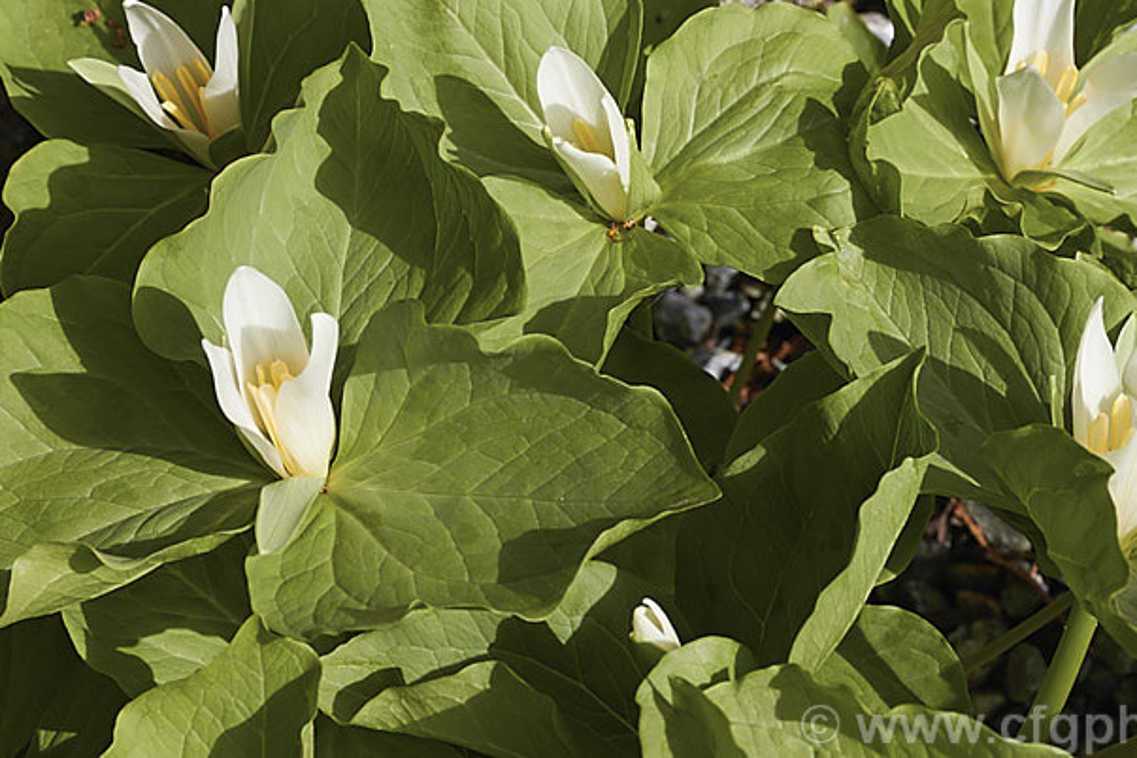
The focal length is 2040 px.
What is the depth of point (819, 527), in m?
0.597
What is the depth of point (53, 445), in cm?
60.1
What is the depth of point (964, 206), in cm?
66.1
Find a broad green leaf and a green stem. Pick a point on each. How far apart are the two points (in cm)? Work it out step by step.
Broad green leaf: at (470, 481), depth: about 57.4 cm
Green stem: at (1060, 672), depth: about 58.4 cm
Difference in the image plane: about 17.7 cm
Depth difference = 58.4 - 57.4 = 1.0 cm
Straight-line distance = sqrt(difference in the image plane^2 + depth difference^2) = sqrt(17.7^2 + 1.0^2) = 17.7 cm
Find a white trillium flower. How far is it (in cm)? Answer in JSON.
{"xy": [1136, 404], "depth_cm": 57.0}
